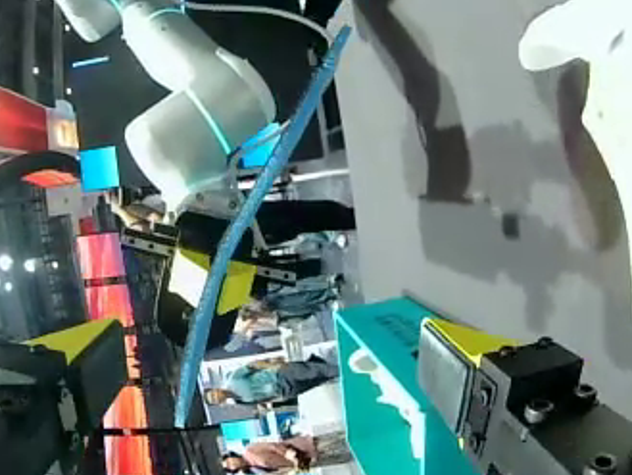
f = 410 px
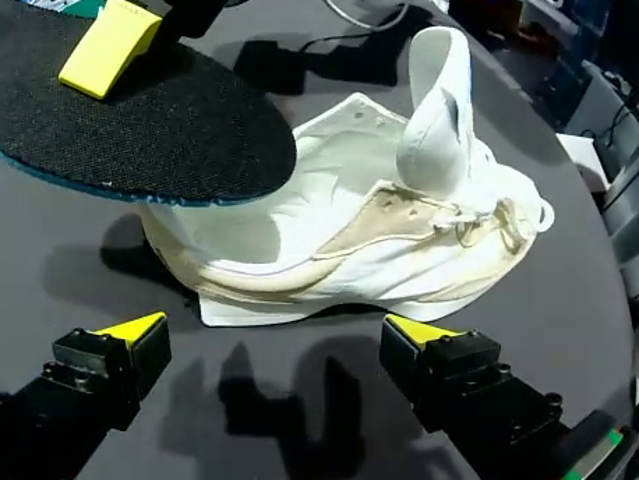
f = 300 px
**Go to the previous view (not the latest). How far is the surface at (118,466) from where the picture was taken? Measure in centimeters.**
It's about 624.6 cm away.

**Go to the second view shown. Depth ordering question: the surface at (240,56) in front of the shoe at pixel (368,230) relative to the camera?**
No

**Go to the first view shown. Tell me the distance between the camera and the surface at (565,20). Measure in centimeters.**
About 11.6 cm from the camera.

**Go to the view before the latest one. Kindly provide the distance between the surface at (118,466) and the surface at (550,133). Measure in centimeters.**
I get 844.9 cm.

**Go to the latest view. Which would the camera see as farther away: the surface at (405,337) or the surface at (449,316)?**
The surface at (449,316) is deeper.

